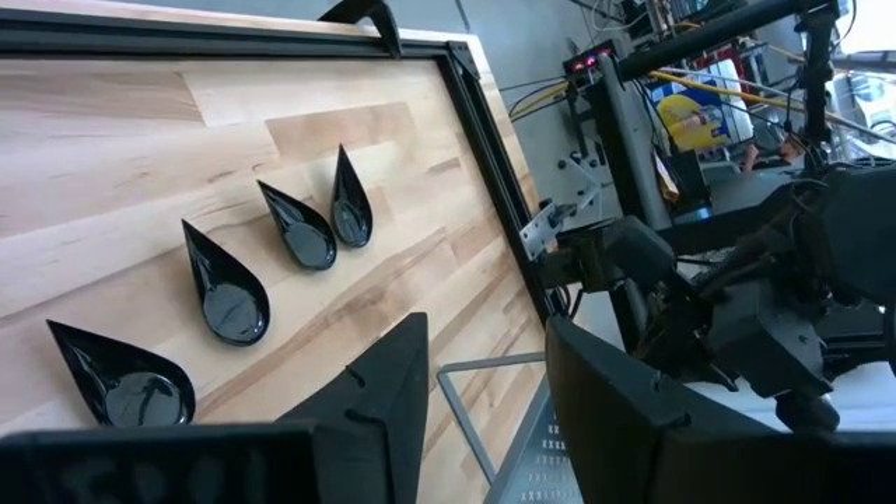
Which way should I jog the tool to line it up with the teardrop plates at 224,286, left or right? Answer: left
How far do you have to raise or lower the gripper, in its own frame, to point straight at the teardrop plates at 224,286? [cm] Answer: down 7.1
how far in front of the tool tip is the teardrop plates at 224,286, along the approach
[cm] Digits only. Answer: 19.0
